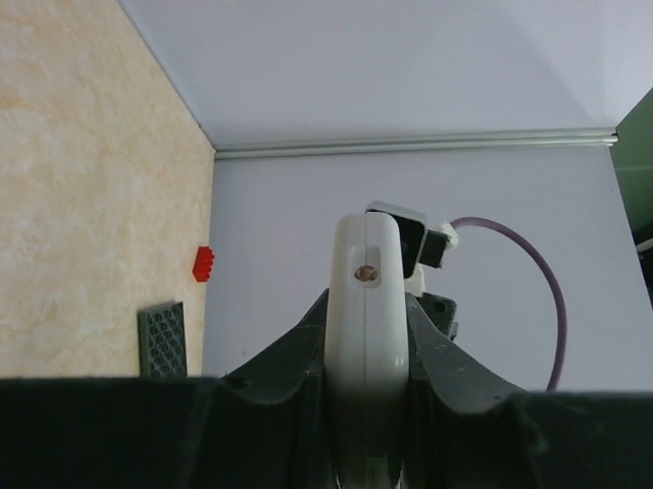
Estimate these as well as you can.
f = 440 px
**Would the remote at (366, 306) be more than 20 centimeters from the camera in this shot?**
No.

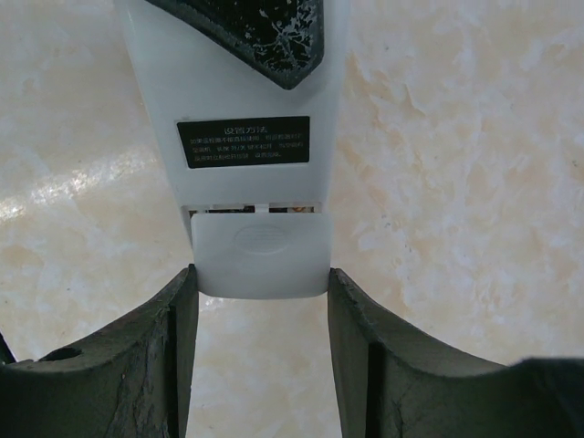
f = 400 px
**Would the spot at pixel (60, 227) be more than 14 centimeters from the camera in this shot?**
Yes.

